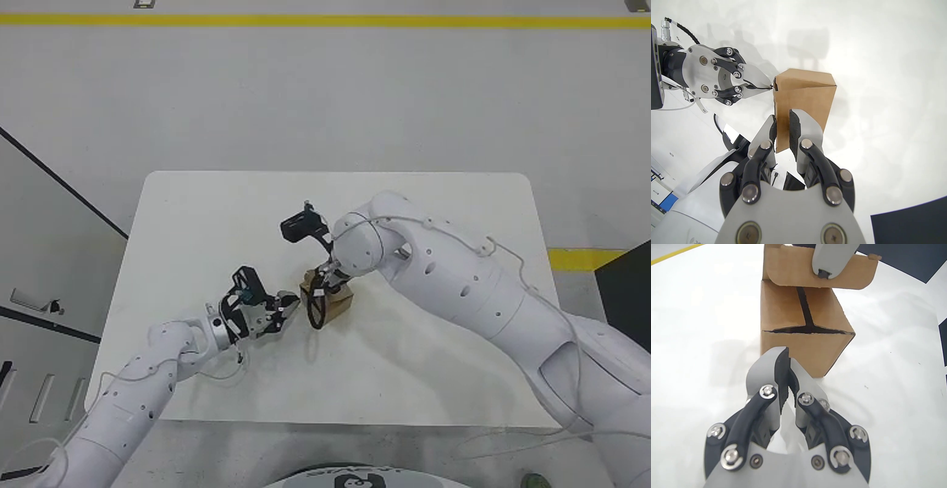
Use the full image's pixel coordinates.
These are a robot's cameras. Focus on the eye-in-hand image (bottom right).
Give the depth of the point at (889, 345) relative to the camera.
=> 0.262 metres
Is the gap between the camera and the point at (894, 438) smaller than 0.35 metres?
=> Yes
